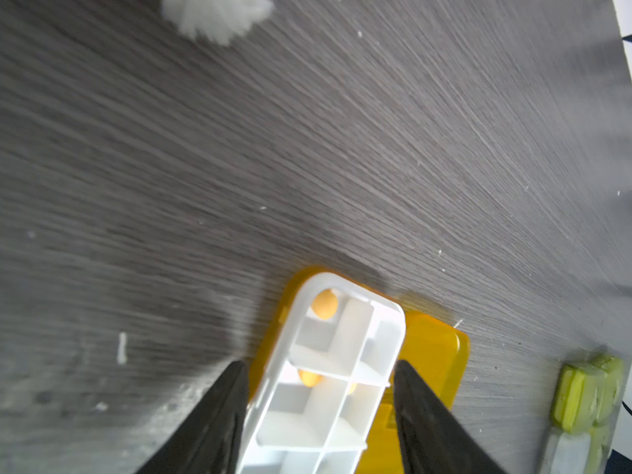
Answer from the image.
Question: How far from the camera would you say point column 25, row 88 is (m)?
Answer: 0.066

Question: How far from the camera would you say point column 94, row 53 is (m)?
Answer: 0.071

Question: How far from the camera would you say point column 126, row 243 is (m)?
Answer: 0.082

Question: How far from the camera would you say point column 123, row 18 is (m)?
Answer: 0.073

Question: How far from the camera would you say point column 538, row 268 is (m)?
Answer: 0.245

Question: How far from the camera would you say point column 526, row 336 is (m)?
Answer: 0.254

